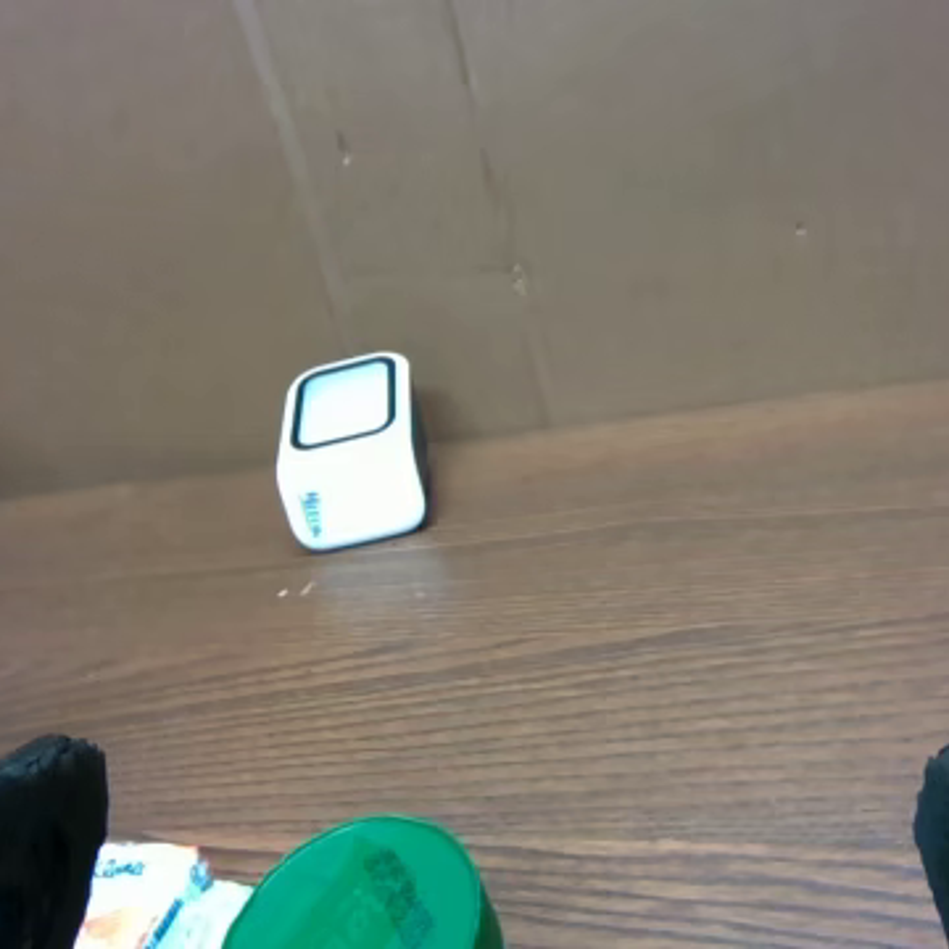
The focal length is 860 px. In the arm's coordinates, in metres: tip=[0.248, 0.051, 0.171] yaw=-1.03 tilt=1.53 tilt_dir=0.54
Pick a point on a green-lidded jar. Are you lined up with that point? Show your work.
Green-lidded jar: pixel (378, 887)
Where the gripper would land, going straight down: below the picture
Gap right in the picture: about -0.055 m
Gap up in the picture: about 0.067 m
Picture right, in the arm's axes = (cos(yaw), sin(yaw)) = (cos(-1.03), sin(-1.03)) = (0.515, -0.857)
Picture up, in the arm's axes = (-sin(yaw), cos(yaw)) = (0.857, 0.515)
Move = gap right * picture right + gap up * picture up = -0.055 * (0.515, -0.857) + 0.067 * (0.857, 0.515) = (0.029, 0.082) m
Goal = tip + move = (0.248, 0.051) + (0.029, 0.082) = (0.277, 0.133) m
Length of the move = sqrt(0.029^2 + 0.082^2) = 0.087 m
Lined up (within 0.02 m)? 0.087 >= 0.02, so no
